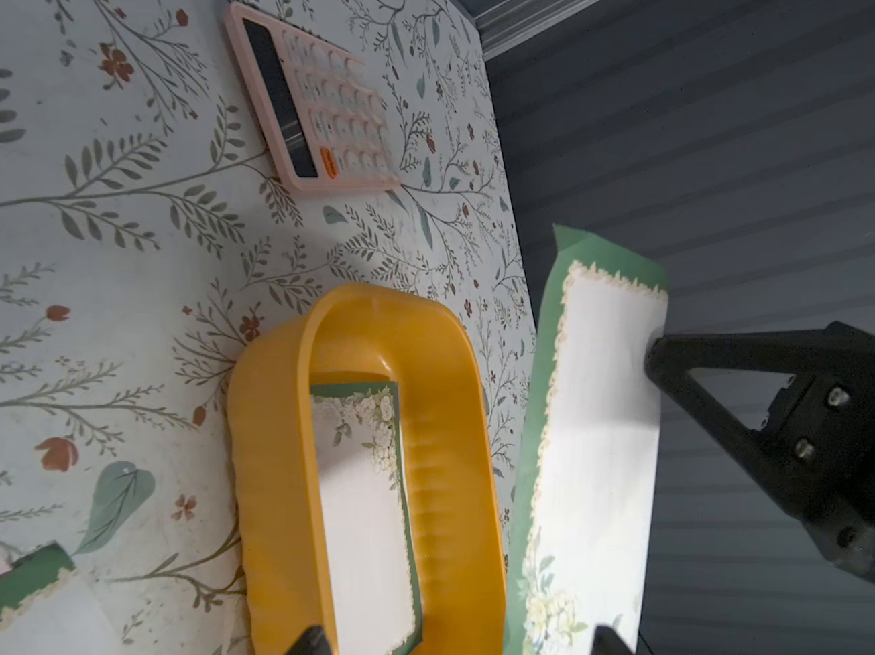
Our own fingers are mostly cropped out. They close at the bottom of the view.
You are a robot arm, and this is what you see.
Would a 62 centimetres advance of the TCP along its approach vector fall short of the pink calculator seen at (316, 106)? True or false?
False.
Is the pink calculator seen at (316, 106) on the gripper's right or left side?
left
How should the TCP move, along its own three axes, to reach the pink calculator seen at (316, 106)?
Left: 8.4 centimetres, up: 11.0 centimetres and forward: 25.4 centimetres.
